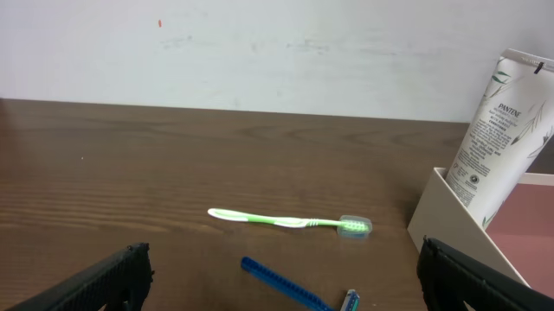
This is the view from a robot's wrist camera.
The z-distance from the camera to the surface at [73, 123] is 0.516 metres.
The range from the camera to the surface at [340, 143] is 0.519 metres.
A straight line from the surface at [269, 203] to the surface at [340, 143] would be 0.214 metres long.
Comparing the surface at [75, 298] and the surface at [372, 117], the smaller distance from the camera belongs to the surface at [75, 298].
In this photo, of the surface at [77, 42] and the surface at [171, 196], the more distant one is the surface at [77, 42].
